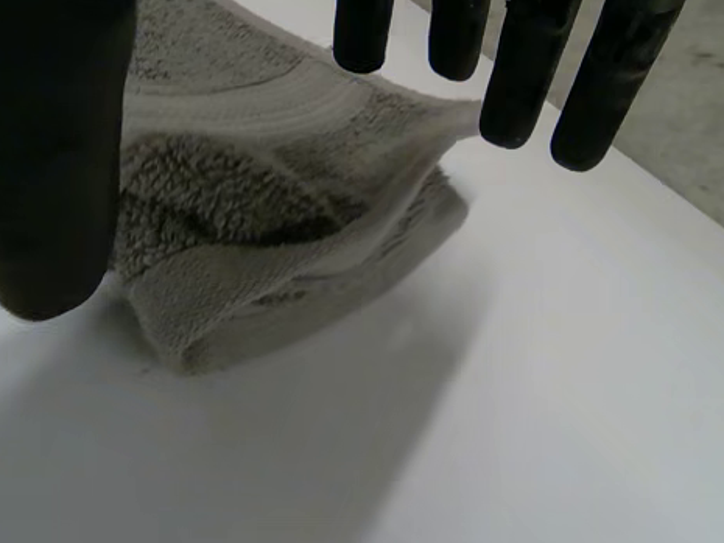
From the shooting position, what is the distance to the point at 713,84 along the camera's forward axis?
1.807 ft

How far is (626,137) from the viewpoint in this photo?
596 mm

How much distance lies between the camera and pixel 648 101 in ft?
1.891

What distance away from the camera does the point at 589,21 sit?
0.566 m

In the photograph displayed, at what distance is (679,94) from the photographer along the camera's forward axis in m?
0.564

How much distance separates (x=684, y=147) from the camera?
22.88 inches

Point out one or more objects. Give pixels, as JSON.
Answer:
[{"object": "layered towel", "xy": [248, 198]}]

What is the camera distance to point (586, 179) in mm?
501
